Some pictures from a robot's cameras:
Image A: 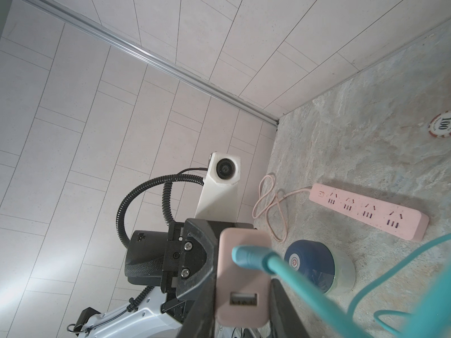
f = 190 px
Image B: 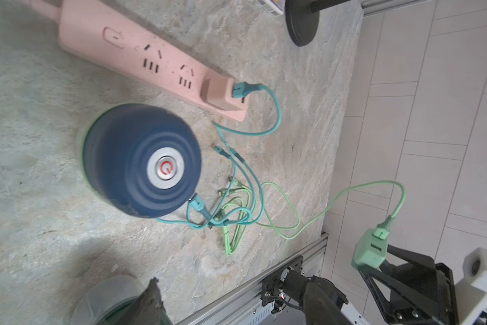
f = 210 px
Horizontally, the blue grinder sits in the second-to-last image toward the right.
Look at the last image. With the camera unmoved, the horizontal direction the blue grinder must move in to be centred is right.
